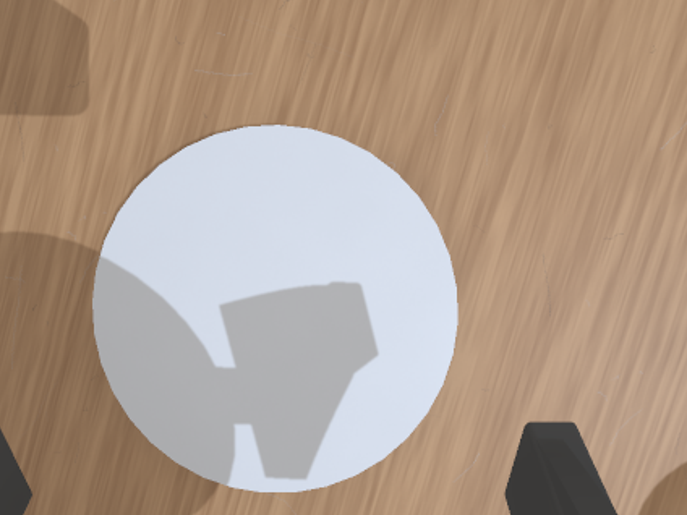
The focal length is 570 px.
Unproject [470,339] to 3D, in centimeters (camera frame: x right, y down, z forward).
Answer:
(3.5, 2.2, 15.6)

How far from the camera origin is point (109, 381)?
15.7 cm

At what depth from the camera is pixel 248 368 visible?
155 millimetres

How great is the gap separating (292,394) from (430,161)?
0.074 m

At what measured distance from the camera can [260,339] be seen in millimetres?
155

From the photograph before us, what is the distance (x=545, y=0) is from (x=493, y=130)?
0.119 feet

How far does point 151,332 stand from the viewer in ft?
0.512

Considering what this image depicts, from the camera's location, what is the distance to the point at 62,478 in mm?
162

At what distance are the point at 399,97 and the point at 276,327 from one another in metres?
0.071

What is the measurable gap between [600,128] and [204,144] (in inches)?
4.17

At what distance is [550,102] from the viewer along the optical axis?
0.154m

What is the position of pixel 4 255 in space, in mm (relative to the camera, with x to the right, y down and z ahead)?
(-99, -1, 162)

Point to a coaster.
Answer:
(274, 308)

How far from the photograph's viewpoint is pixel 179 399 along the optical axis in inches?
6.14

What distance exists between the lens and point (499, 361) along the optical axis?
156 millimetres
